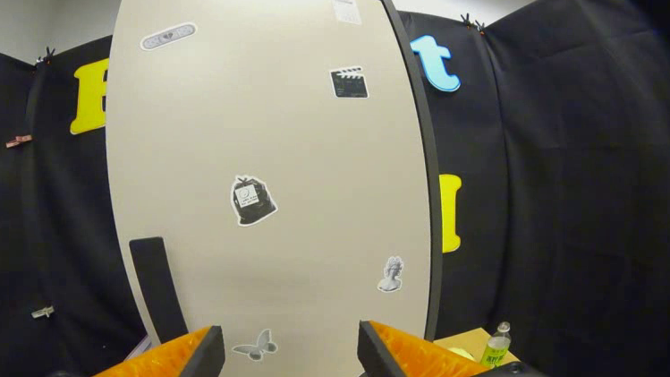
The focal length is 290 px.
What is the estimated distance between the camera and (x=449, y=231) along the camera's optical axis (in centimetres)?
104.3

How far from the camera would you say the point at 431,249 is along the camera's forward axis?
38.1 cm

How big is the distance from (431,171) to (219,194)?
26.9 centimetres

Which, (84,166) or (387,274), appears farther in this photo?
(84,166)

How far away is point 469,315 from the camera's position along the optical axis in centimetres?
108.3

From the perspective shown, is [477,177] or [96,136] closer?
[96,136]

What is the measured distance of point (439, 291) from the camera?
38.3 cm

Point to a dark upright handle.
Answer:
(157, 287)

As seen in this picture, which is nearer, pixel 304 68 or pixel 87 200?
pixel 304 68

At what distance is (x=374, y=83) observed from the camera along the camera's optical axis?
1.182 ft

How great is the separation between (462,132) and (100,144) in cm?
126.7

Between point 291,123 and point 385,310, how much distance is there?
0.301 metres

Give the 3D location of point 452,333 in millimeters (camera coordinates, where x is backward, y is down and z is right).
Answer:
(-1079, 712, 550)

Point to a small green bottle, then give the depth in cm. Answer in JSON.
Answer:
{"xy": [496, 347], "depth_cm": 55.5}

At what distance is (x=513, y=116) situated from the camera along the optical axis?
3.309 ft

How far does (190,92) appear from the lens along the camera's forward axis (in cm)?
28.3

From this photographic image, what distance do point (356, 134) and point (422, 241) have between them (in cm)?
18.1

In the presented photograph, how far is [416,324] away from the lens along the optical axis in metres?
0.377

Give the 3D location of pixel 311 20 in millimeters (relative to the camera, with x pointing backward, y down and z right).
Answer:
(-335, -261, -20)
